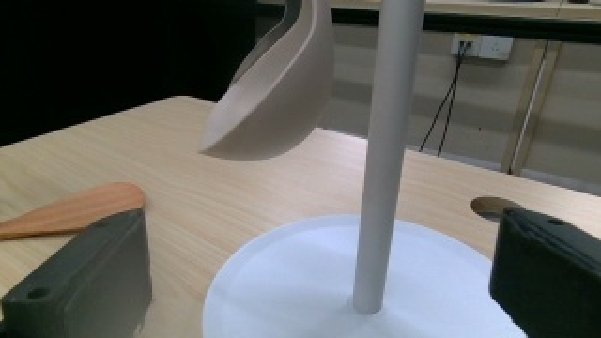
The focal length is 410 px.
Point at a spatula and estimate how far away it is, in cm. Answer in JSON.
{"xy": [27, 224], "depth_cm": 35.8}
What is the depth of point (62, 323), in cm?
6.2
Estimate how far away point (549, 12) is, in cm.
111.6
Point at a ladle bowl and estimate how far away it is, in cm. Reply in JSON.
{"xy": [280, 91], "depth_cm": 13.7}
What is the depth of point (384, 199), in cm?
21.4
